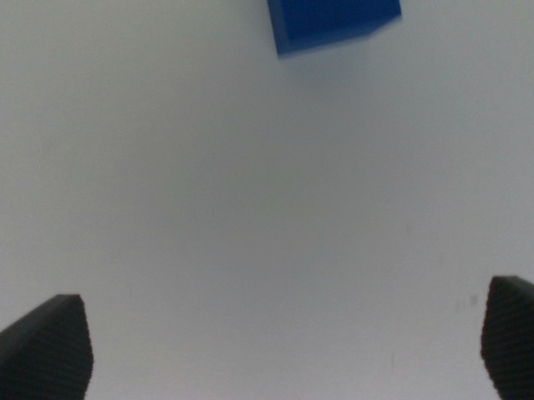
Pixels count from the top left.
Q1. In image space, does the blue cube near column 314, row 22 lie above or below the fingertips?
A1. above

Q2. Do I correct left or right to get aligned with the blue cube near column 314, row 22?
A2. right

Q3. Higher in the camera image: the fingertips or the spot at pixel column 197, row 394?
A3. the fingertips

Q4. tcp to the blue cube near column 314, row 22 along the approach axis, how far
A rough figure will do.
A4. approx. 13 centimeters

